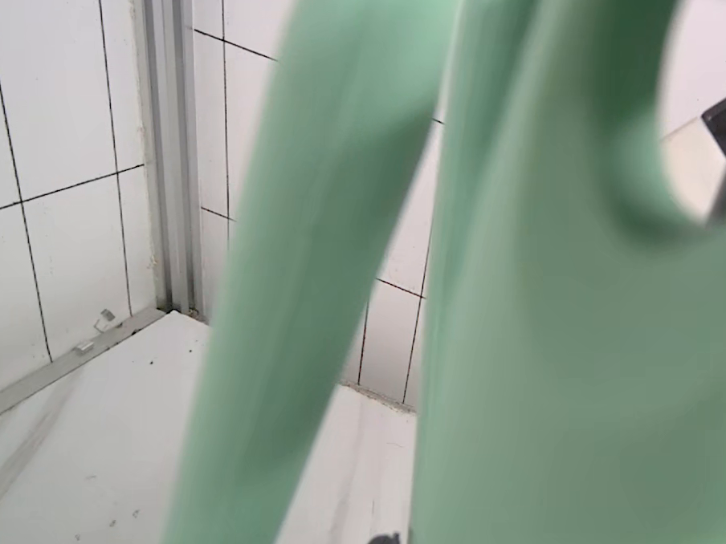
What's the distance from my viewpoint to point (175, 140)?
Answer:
around 23.7 inches
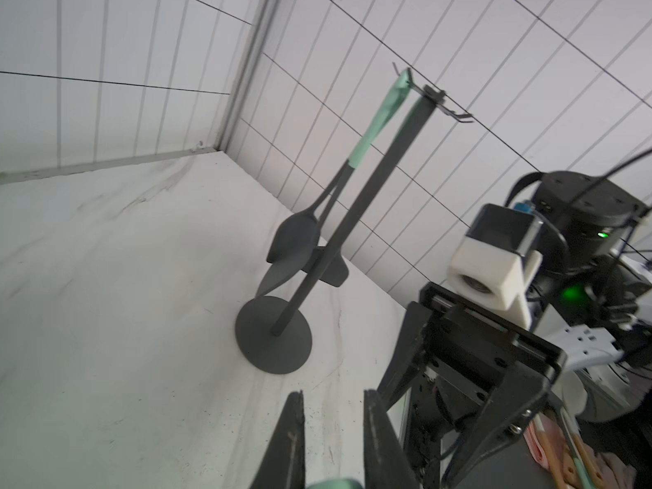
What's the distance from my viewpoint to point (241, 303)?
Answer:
around 18.8 inches
